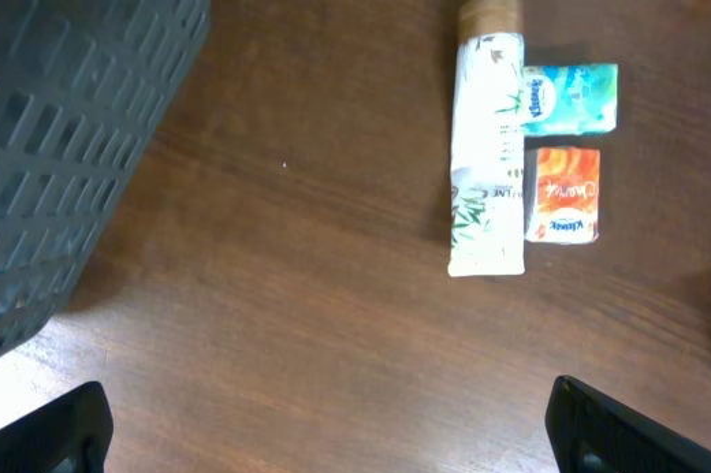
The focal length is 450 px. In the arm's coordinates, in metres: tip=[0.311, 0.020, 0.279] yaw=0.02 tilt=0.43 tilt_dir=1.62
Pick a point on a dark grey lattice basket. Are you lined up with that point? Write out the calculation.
Dark grey lattice basket: pixel (37, 81)
Where the gripper would land: (336, 278)
Offset right in the image ≈ -0.135 m
Offset up in the image ≈ 0.105 m
Image right, in the arm's axes = (cos(yaw), sin(yaw)) = (cos(0.02), sin(0.02)) = (1.000, 0.020)
Image up, in the arm's axes = (-sin(yaw), cos(yaw)) = (-0.020, 1.000)
Move = offset right * image right + offset up * image up = -0.135 * (1.000, 0.020) + 0.105 * (-0.020, 1.000) = (-0.137, 0.102) m
Target = tip + move = (0.311, 0.020) + (-0.137, 0.102) = (0.174, 0.122) m
Distance to move = sqrt((-0.137)^2 + 0.102^2) = 0.171 m
Lined up (within 0.02 m)? 0.171 >= 0.02, so no
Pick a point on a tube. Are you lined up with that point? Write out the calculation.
Tube: pixel (487, 123)
Where the gripper would land: (336, 278)
Offset right in the image ≈ 0.112 m
Offset up in the image ≈ 0.122 m
Image right, in the arm's axes = (cos(yaw), sin(yaw)) = (cos(0.02), sin(0.02)) = (1.000, 0.020)
Image up, in the arm's axes = (-sin(yaw), cos(yaw)) = (-0.020, 1.000)
Move = offset right * image right + offset up * image up = 0.112 * (1.000, 0.020) + 0.122 * (-0.020, 1.000) = (0.110, 0.124) m
Target = tip + move = (0.311, 0.020) + (0.110, 0.124) = (0.421, 0.144) m
Distance to move = sqrt(0.110^2 + 0.124^2) = 0.166 m
Lined up (within 0.02 m)? 0.166 >= 0.02, so no
